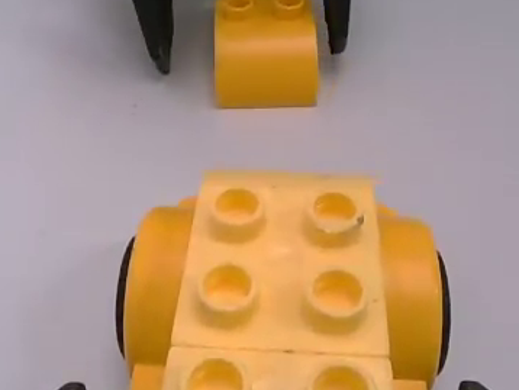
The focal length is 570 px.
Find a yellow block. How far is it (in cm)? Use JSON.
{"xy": [266, 63], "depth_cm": 17.4}
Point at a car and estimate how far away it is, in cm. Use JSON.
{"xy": [284, 280], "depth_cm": 8.7}
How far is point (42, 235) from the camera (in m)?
0.14
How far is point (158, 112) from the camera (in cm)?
18.0
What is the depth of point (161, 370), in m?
0.09
